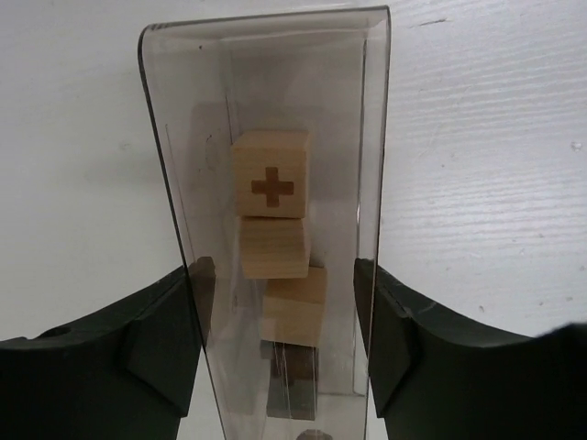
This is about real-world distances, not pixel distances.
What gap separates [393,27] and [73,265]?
22.0cm

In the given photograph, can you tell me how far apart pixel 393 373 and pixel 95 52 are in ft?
0.582

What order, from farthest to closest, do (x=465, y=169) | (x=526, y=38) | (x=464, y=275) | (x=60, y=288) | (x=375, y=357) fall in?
(x=60, y=288)
(x=464, y=275)
(x=465, y=169)
(x=526, y=38)
(x=375, y=357)

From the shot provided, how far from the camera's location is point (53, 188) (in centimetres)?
19.7

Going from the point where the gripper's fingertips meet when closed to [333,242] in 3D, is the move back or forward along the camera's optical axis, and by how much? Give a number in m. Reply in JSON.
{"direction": "forward", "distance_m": 0.038}

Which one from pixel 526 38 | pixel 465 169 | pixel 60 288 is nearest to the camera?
pixel 526 38

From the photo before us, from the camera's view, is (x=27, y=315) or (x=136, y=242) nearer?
(x=136, y=242)

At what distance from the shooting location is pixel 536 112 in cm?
14.9

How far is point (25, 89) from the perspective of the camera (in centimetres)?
17.3

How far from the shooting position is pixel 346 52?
150 millimetres

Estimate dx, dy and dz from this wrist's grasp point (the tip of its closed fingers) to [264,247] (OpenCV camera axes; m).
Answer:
(-0.008, -0.007, 0.004)

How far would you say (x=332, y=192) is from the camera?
17.7cm

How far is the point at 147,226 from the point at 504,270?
19.4cm

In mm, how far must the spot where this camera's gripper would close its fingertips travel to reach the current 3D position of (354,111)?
75

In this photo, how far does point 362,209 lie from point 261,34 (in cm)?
9.2

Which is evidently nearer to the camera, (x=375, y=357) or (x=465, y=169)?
(x=375, y=357)

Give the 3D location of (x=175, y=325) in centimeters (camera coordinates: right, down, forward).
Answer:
(-3.5, 3.0, 10.5)

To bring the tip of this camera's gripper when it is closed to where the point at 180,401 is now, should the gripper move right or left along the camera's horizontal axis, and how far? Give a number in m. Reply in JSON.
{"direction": "left", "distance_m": 0.030}

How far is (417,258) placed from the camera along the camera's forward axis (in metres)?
0.188

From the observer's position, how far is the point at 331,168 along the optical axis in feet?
0.564

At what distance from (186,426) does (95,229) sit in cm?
18.0

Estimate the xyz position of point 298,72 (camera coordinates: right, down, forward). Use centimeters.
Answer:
(0.1, -6.6, 15.6)

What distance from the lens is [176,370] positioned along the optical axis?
106mm

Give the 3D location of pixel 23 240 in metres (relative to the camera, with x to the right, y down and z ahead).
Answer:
(-0.167, 0.009, 0.218)

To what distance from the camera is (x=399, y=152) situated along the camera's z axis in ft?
0.537

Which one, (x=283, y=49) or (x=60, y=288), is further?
(x=60, y=288)

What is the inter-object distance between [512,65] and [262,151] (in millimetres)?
105
